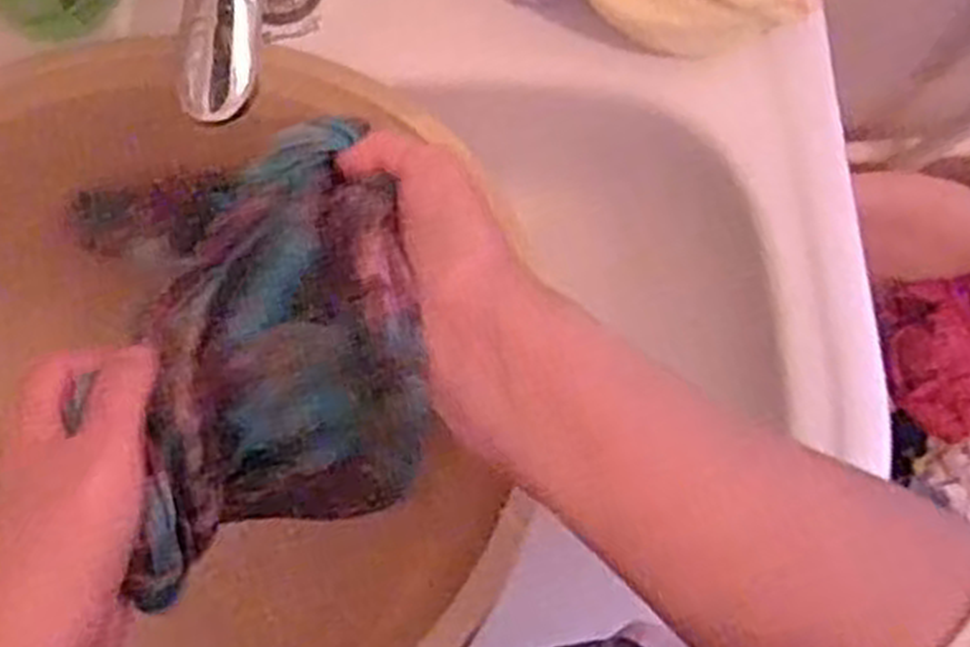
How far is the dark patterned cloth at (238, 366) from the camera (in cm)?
38.3
